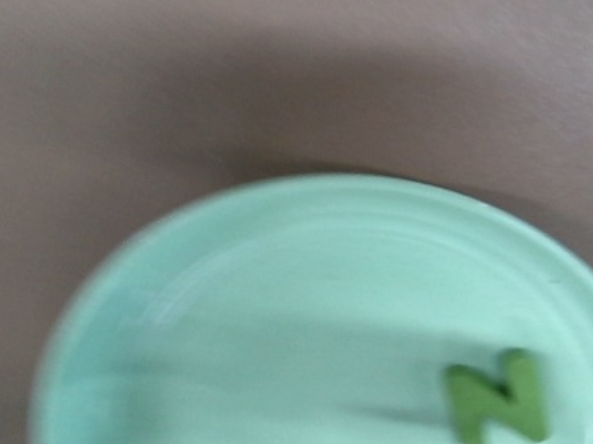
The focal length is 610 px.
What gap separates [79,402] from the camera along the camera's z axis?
0.20 metres

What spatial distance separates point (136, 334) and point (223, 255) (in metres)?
0.04

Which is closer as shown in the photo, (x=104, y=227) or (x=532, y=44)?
(x=532, y=44)

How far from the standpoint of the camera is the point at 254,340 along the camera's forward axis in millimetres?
201

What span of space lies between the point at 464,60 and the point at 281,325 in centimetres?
9.8

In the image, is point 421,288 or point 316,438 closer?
point 421,288

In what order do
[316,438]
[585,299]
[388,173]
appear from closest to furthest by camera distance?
[585,299], [388,173], [316,438]

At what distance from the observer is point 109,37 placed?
19.1cm

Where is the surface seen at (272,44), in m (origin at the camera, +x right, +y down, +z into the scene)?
(-0.006, -0.051, 0.182)

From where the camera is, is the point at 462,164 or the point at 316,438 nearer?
the point at 462,164

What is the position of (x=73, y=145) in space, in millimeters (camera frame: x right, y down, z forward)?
(-68, -23, 202)

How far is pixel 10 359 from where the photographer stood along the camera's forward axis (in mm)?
226

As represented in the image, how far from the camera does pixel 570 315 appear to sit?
0.17m

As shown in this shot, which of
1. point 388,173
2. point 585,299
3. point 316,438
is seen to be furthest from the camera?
point 316,438

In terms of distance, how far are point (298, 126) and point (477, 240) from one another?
62 millimetres

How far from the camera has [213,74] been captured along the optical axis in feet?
0.61

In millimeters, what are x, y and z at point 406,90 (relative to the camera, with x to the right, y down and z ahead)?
(32, -38, 176)

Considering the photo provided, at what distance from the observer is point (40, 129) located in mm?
203

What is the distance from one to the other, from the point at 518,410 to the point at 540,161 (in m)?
0.08

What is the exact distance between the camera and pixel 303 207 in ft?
0.58

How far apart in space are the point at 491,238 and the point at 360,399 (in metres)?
0.07

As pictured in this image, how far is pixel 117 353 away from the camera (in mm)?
199

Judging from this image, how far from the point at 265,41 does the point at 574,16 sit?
0.286ft
